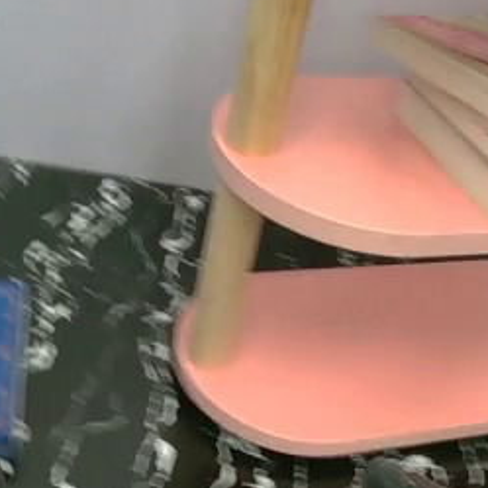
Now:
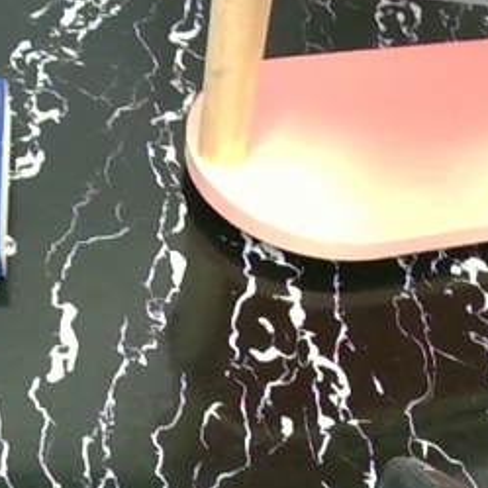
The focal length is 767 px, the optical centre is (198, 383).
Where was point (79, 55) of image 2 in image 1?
[87, 259]
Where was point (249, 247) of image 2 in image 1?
[223, 438]
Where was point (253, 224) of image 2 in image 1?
[229, 420]
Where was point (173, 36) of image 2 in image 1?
[163, 242]
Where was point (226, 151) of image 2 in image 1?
[208, 357]
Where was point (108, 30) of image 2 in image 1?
[112, 236]
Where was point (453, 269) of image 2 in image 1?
[398, 464]
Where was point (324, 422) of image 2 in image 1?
out of view
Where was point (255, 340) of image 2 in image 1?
out of view
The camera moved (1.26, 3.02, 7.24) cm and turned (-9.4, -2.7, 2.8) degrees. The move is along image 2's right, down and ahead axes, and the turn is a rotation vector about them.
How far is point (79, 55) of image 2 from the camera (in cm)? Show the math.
Match in image 1: (87, 259)
Lens distortion: small
With the camera's turn undone = (87, 259) rotated by (9.4, 2.7, -2.8) degrees = (111, 131)
Parallax in y = 131 − 55 = 76 px
Pixels from centre = 131 − 383 = -252 px
Depth = (focal length × move down − pixels from centre × move ahead) ÷ parallax = (767 × 3.02 − (-252) × 7.24) ÷ 76 = (2316.34 − (-1824.48)) ÷ 76 = 4140.82 ÷ 76 = 54.5 cm
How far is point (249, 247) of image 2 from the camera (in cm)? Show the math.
Match in image 1: (223, 438)
Lens distortion: small
With the camera's turn undone = (223, 438) rotated by (9.4, 2.7, -2.8) degrees = (259, 310)
Parallax in y = 310 − 247 = 63 px
Pixels from centre = 310 − 383 = -73 px
Depth = (focal length × move down − pixels from centre × move ahead) ÷ parallax = (767 × 3.02 − (-73) × 7.24) ÷ 63 = (2316.34 − (-528.52)) ÷ 63 = 2844.86 ÷ 63 = 45.2 cm
